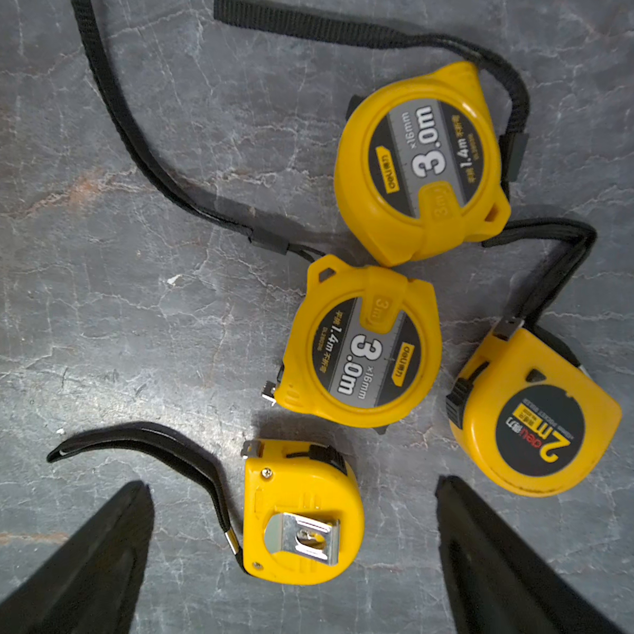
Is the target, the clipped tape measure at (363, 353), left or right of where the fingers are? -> Right.
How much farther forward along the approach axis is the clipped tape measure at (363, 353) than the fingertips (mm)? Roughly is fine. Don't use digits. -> Fifty-two millimetres.
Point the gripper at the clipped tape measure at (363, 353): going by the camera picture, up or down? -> Up.
